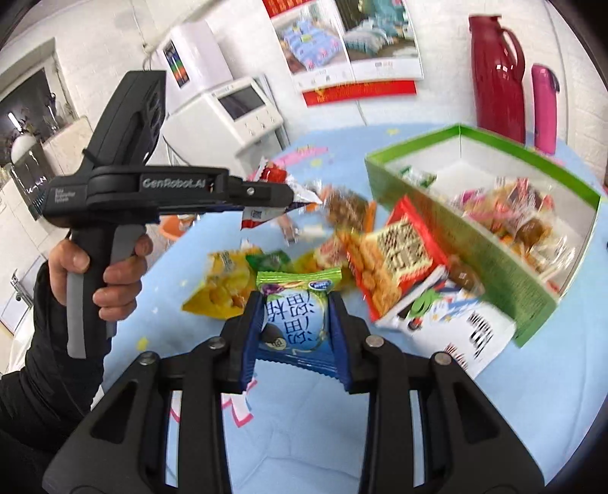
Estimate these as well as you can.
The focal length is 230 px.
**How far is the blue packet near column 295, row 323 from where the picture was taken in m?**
0.111 m

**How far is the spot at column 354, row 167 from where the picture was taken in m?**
0.447 m

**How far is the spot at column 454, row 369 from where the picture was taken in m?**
0.058 m

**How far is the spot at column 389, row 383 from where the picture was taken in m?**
0.057 m

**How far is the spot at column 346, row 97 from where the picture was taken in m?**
0.622 m

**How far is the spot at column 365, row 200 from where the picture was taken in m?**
0.302 m

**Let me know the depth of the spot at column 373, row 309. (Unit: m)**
0.180 m

